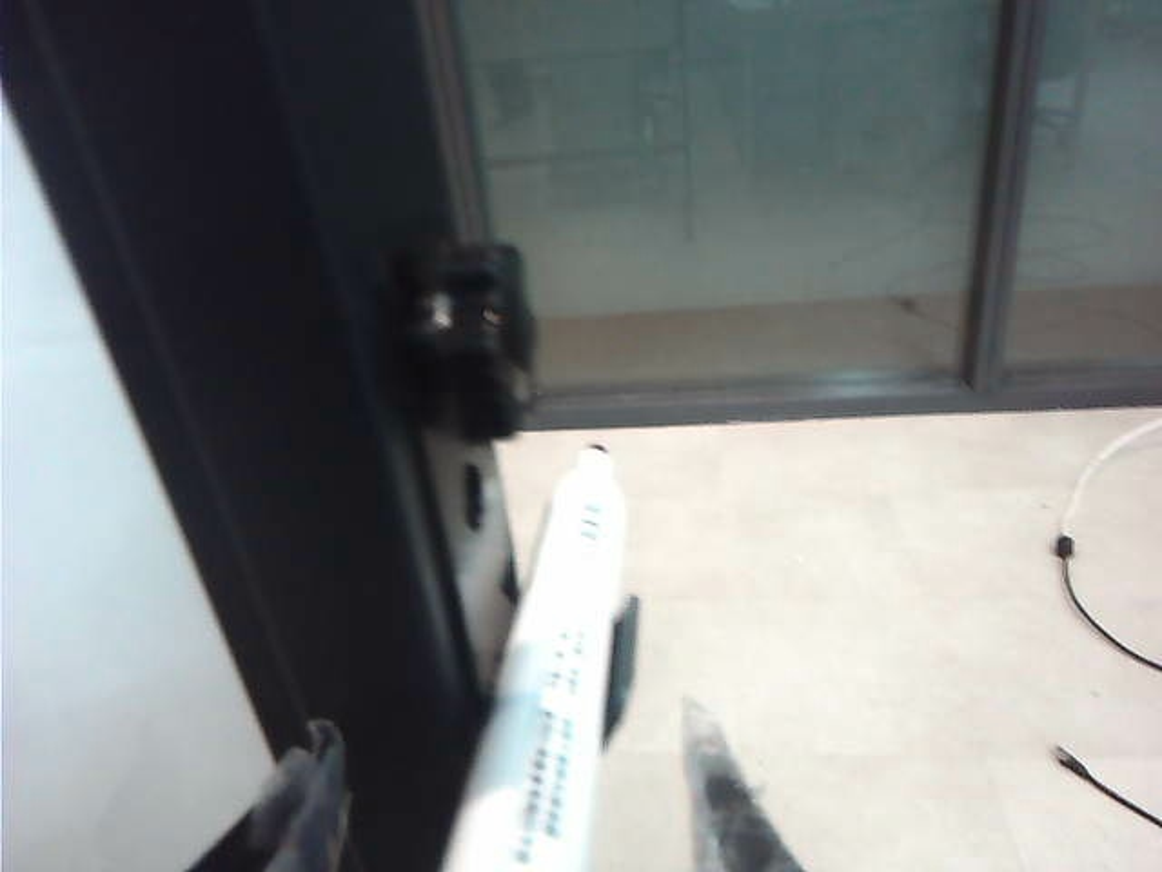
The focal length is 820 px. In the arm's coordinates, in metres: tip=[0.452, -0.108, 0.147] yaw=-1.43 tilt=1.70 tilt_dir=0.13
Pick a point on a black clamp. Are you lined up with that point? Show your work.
Black clamp: at (467, 335)
Spot straight below the gripper: (514, 755)
Offset right in the picture ≈ 0.001 m
Offset up in the picture ≈ 0.006 m
Picture right, in the arm's axes = (cos(yaw), sin(yaw)) = (cos(-1.43), sin(-1.43)) = (0.140, -0.990)
Picture up, in the arm's axes = (-sin(yaw), cos(yaw)) = (0.990, 0.140)
Move = offset right · picture right + offset up · picture up = 0.001 · (0.140, -0.990) + 0.006 · (0.990, 0.140) = (0.006, 0.000) m
Goal = tip + move = (0.452, -0.108) + (0.006, 0.000) = (0.458, -0.108) m
Distance to move = √(0.006² + 0.000²) = 0.006 m
Lined up (within 0.02 m)? 0.006 < 0.02, so yes
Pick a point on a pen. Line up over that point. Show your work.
Pen: at (565, 634)
Spot straight below the gripper: (514, 755)
Offset right in the picture ≈ 0.005 m
Offset up in the picture ≈ 0.017 m
Picture right, in the arm's axes = (cos(yaw), sin(yaw)) = (cos(-1.43), sin(-1.43)) = (0.140, -0.990)
Picture up, in the arm's axes = (-sin(yaw), cos(yaw)) = (0.990, 0.140)
Move = offset right · picture right + offset up · picture up = 0.005 · (0.140, -0.990) + 0.017 · (0.990, 0.140) = (0.018, -0.003) m
Goal = tip + move = (0.452, -0.108) + (0.018, -0.003) = (0.470, -0.111) m
Distance to move = √(0.018² + (-0.003)²) = 0.018 m
Lined up before moving (within 0.02 m)? 0.018 < 0.02, so yes
